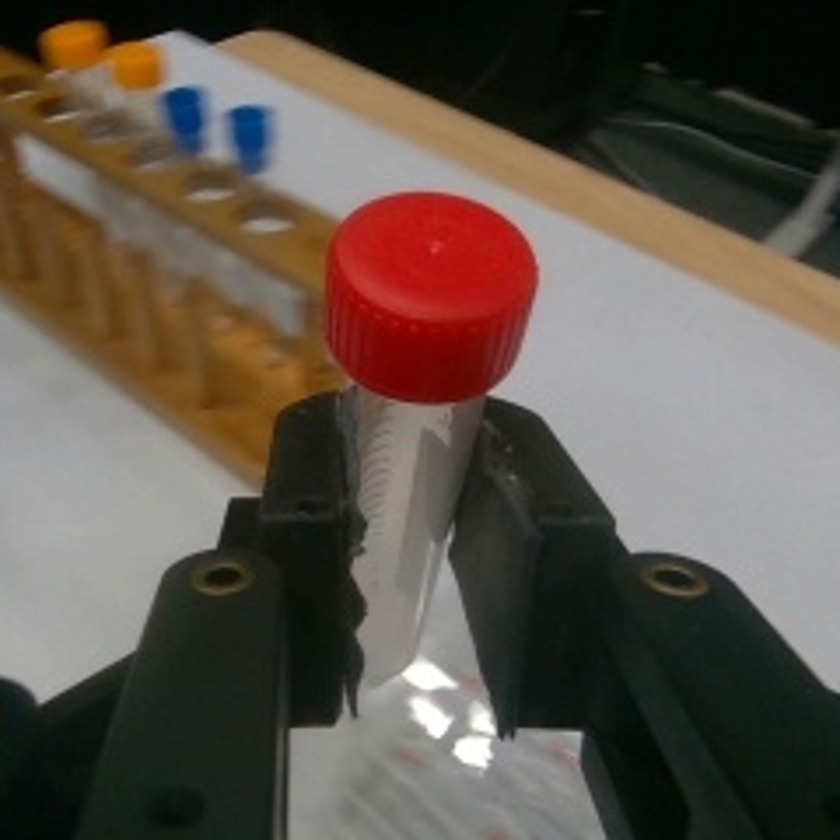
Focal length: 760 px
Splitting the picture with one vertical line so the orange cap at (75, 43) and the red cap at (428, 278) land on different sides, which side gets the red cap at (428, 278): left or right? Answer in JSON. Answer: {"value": "right"}
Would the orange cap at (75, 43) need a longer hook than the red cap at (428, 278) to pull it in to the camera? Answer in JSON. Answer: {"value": "yes"}
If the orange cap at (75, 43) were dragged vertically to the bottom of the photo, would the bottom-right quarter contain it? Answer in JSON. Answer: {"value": "no"}
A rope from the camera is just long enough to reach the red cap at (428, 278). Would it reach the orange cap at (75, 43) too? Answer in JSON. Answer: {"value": "no"}
